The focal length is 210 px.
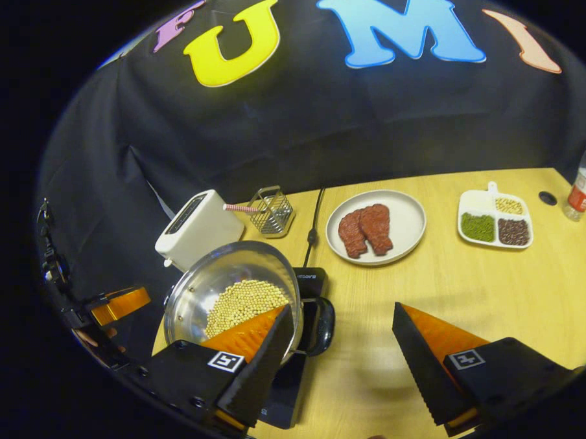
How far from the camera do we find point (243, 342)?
9.5 cm

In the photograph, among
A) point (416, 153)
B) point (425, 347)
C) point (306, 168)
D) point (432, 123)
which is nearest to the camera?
point (425, 347)

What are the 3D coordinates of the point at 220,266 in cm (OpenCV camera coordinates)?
(-13.5, 9.3, 35.1)

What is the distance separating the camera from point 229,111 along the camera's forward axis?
20.12 inches

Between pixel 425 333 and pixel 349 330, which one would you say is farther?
pixel 349 330

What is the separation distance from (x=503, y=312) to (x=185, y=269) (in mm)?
614

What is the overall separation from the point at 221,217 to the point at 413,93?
0.58m

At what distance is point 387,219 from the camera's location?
1.278 feet

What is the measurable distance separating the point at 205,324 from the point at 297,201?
45.0cm

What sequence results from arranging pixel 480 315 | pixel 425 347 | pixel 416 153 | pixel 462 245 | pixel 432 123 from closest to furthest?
pixel 425 347 < pixel 480 315 < pixel 462 245 < pixel 432 123 < pixel 416 153

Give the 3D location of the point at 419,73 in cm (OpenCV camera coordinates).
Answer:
(24.7, -37.7, 28.3)

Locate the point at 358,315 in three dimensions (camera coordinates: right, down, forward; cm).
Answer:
(9.4, 17.1, 28.1)

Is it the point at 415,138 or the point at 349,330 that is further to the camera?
the point at 415,138

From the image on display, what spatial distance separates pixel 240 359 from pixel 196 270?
1.038ft

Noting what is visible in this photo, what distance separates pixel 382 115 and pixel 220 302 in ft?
1.84

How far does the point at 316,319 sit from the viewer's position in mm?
258

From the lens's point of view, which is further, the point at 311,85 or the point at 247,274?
the point at 311,85

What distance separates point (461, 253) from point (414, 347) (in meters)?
0.29

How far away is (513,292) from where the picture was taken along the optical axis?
15.4 centimetres

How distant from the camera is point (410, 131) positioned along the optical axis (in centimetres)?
40.4

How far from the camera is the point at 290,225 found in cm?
54.1

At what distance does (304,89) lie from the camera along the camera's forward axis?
414 mm

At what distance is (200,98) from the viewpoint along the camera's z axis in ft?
1.64
